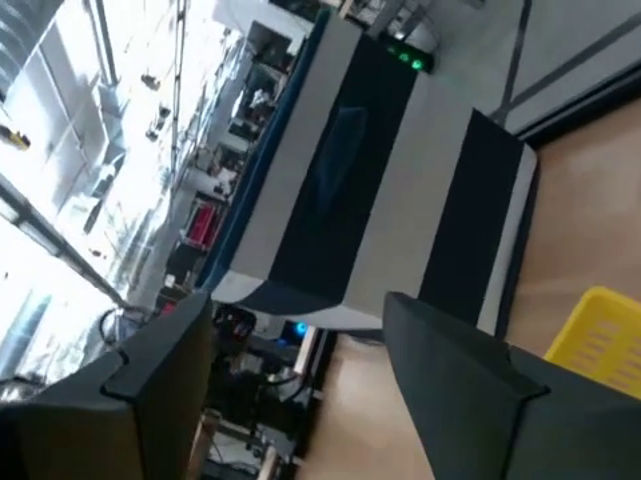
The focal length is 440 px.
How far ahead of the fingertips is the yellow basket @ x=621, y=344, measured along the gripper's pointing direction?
approximately 118 mm
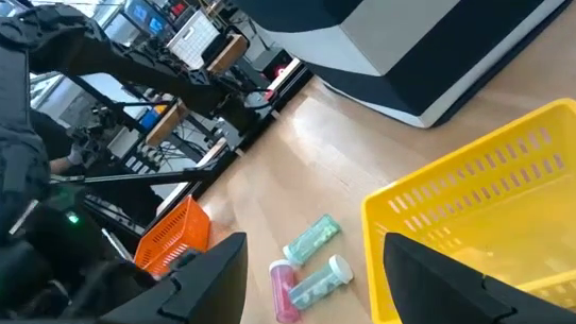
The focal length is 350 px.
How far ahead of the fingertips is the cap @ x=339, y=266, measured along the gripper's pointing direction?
approximately 173 mm
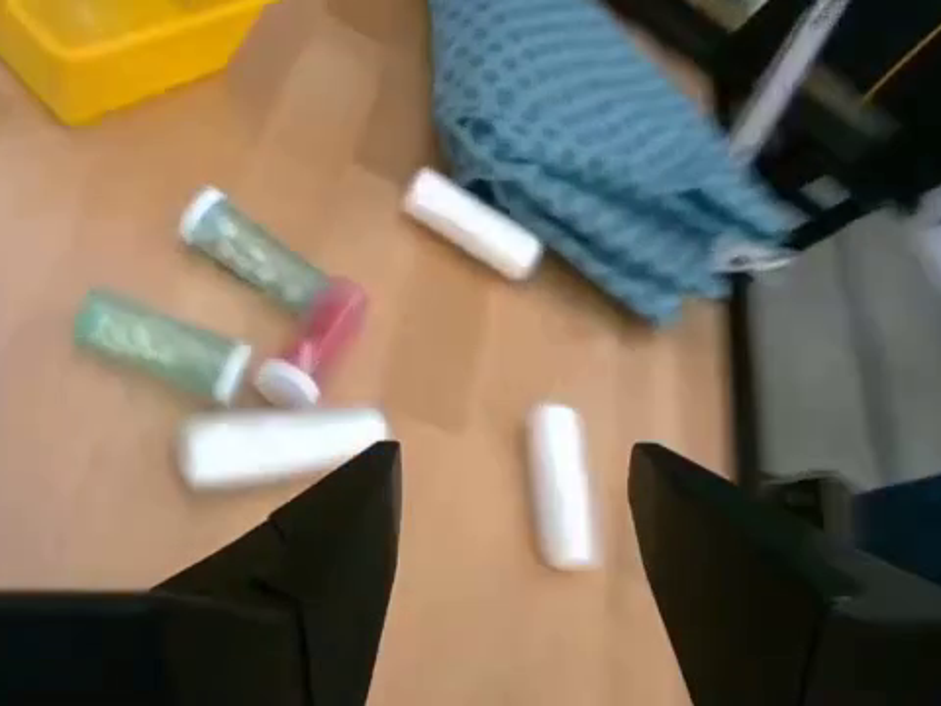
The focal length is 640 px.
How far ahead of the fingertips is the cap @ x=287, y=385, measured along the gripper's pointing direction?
approximately 152 mm
